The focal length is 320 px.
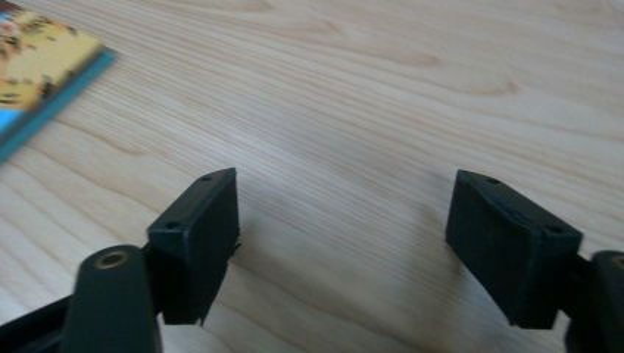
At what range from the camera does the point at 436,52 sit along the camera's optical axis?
5.58 inches

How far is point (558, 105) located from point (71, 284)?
0.189m

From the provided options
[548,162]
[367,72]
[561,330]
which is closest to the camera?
[561,330]

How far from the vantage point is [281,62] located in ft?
0.461

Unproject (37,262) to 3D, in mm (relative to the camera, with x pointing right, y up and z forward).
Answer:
(-90, -28, 104)

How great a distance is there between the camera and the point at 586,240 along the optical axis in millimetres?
104

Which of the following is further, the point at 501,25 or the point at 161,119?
the point at 501,25

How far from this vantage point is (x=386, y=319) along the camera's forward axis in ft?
0.312

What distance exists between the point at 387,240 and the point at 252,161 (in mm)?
56

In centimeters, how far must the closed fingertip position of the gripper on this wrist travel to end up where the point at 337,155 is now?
1.6

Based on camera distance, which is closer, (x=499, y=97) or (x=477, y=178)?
(x=477, y=178)

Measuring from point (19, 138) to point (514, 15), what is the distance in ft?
0.722

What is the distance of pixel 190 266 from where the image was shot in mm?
65

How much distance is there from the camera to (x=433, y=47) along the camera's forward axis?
0.469 feet

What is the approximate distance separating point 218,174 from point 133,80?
0.083 m

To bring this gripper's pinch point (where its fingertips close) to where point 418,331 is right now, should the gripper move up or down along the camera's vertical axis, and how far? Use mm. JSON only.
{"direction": "down", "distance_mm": 39}

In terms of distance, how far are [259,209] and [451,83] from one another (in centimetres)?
9.5

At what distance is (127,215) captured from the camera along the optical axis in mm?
111

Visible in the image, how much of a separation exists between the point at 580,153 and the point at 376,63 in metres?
0.085

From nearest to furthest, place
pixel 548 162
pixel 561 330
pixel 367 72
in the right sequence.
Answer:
pixel 561 330, pixel 548 162, pixel 367 72

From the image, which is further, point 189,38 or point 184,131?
point 189,38

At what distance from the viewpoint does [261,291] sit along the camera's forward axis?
0.099 metres

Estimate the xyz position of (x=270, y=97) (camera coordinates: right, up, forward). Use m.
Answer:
(-0.017, 0.032, 0.132)

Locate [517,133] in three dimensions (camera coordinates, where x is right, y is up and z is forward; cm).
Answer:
(7.9, 1.7, 12.2)

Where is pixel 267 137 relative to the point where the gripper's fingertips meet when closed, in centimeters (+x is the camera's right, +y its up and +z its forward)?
(-2.6, 2.2, 1.1)

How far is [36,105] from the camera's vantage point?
0.123 metres

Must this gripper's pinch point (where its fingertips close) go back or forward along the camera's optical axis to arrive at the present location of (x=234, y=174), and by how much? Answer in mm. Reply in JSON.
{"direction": "back", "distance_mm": 22}
